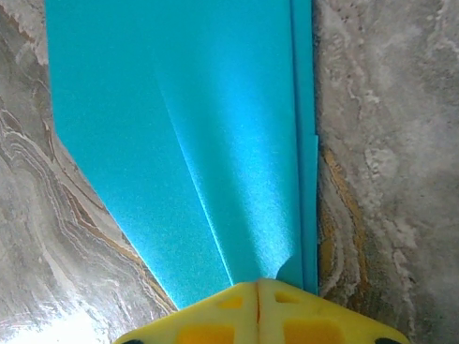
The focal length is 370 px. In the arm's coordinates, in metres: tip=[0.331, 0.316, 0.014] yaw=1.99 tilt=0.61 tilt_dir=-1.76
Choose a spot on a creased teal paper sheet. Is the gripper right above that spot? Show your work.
Creased teal paper sheet: pixel (171, 31)
Where the gripper would land: (265, 297)
Error right in the picture: about -0.024 m
Error up in the picture: about 0.070 m
Picture right, in the arm's axes = (cos(yaw), sin(yaw)) = (cos(1.99), sin(1.99)) = (-0.407, 0.913)
Picture up, in the arm's axes = (-sin(yaw), cos(yaw)) = (-0.913, -0.407)
Move = error right * picture right + error up * picture up = -0.024 * (-0.407, 0.913) + 0.070 * (-0.913, -0.407) = (-0.054, -0.050) m
Goal = tip + move = (0.331, 0.316) + (-0.054, -0.050) = (0.277, 0.266) m
Distance to move = sqrt((-0.054)^2 + (-0.050)^2) = 0.074 m
Lined up (within 0.02 m)? 0.074 >= 0.02, so no
